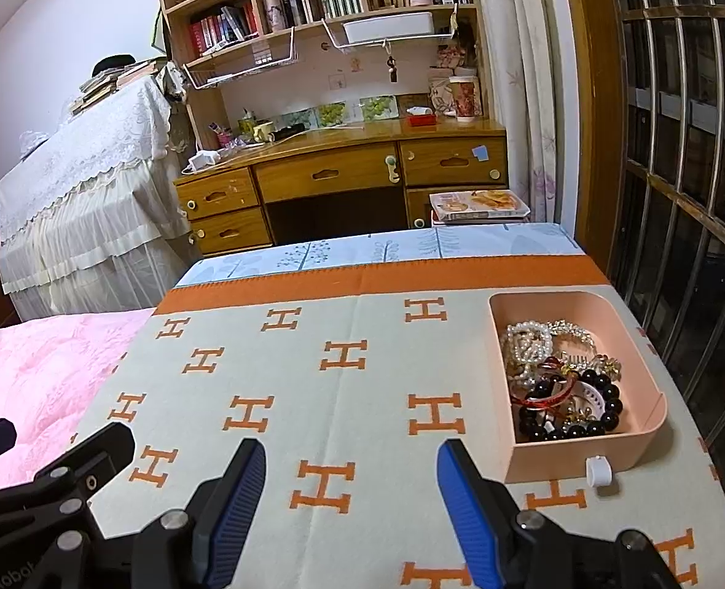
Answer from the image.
What distance separates the point at 536,526 from the camera in feet?
Answer:
roughly 0.2 feet
How far does the camera sit from the point at 62,249 in feet?
Answer:
roughly 4.5 feet
Does the point at 434,469 lie beyond 0.6 feet of the camera? (yes/no)
Answer:
yes
